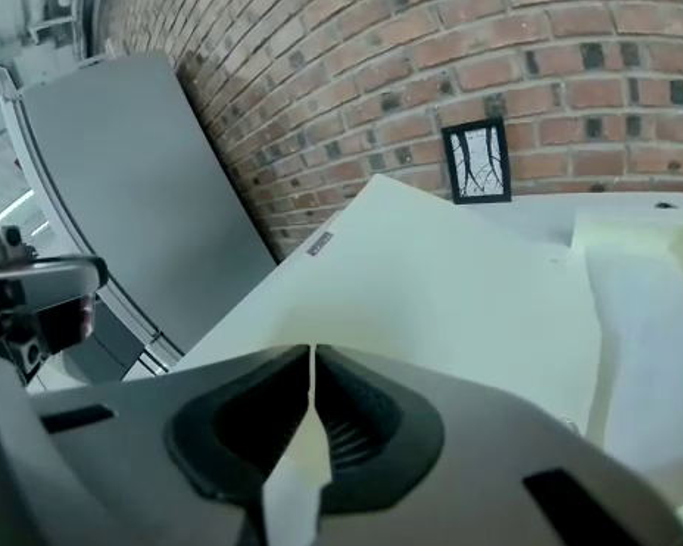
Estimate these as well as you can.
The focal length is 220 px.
Given the spot at (270,44) and the spot at (227,200), return the one closer to the camera.
(A) the spot at (227,200)
(B) the spot at (270,44)
B
What is the distance between the camera and the spot at (161,222)?
(A) 20.9 in
(B) 44.0 in
A
I'd like the distance from the camera to the spot at (448,137).
(A) 13.9 in
(B) 21.7 in
A
